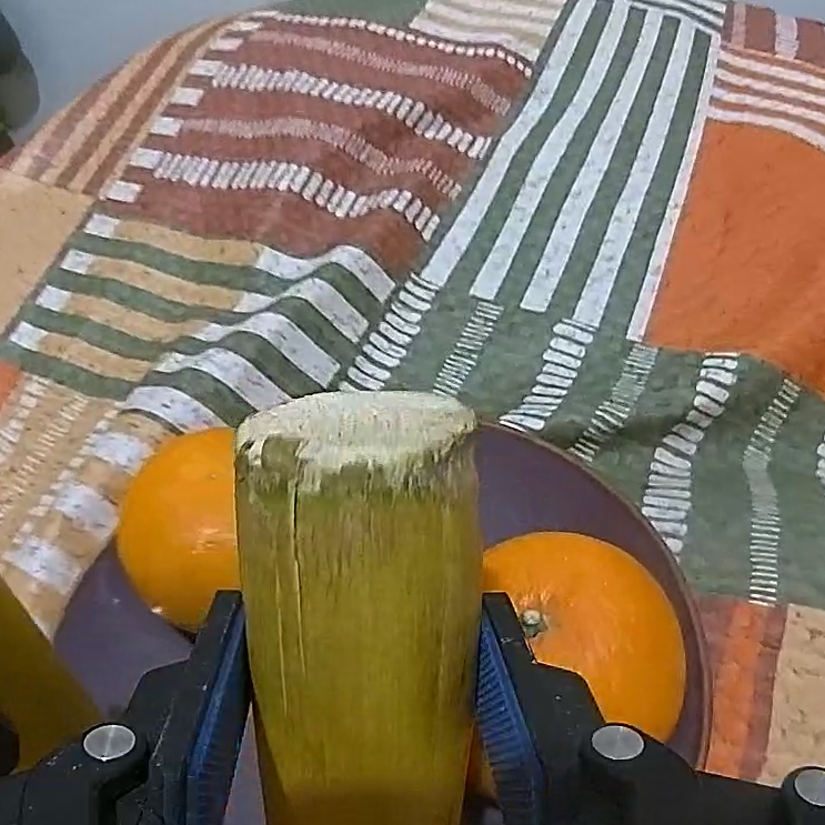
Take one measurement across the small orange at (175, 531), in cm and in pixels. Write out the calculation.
Actual size ≈ 5.6 cm
Opposite edges: (172, 439), (180, 627)
Size in the image = √((180 - 172)² + (627 - 439)²) = 188 px
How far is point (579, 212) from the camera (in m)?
0.300
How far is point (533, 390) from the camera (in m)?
0.261
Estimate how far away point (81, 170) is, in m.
0.362
